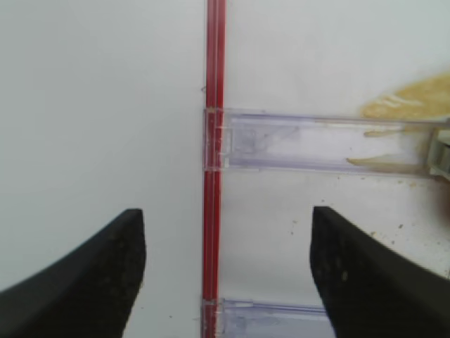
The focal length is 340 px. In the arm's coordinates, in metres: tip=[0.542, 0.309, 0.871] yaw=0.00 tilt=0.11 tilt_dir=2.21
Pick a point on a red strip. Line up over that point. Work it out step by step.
Red strip: pixel (213, 253)
Spot straight below the gripper: (235, 152)
Error right in the picture ~ -0.015 m
Error up in the picture ~ -0.074 m
Picture right, in the arm's axes = (cos(yaw), sin(yaw)) = (cos(0.00), sin(0.00)) = (1.000, 0.000)
Picture up, in the arm's axes = (-sin(yaw), cos(yaw)) = (0.000, 1.000)
Move = error right * picture right + error up * picture up = -0.015 * (1.000, 0.000) + (-0.074) * (0.000, 1.000) = (-0.015, -0.074) m
New position = tip + move = (0.542, 0.309) + (-0.015, -0.074) = (0.527, 0.235) m
Distance to move = sqrt((-0.015)**2 + (-0.074)**2) = 0.076 m
Lined up before the move (within 0.02 m)? 0.076 >= 0.02, so no
